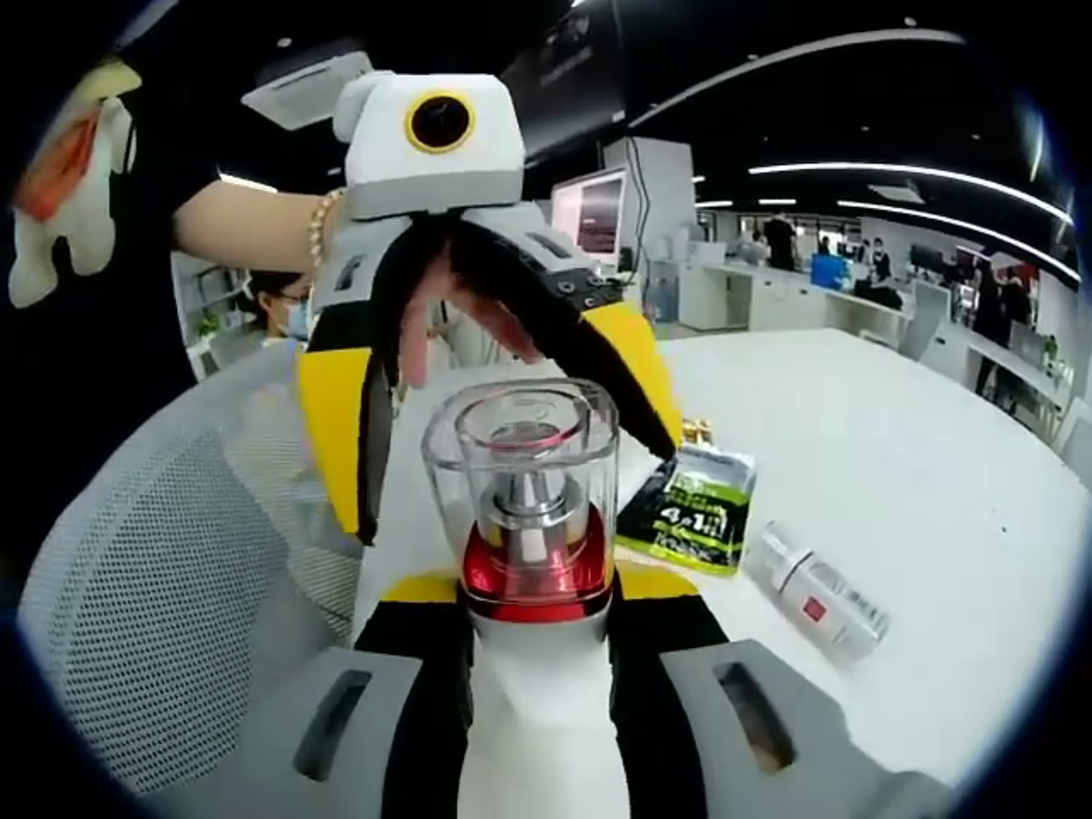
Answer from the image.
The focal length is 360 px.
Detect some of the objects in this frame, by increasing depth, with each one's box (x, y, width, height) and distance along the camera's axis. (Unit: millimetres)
black green snack pouch: [616, 444, 140, 131]; 264 mm
white face mask: [276, 300, 33, 41]; 626 mm
computer monitor: [551, 169, 75, 97]; 746 mm
blue box: [810, 254, 40, 36]; 1863 mm

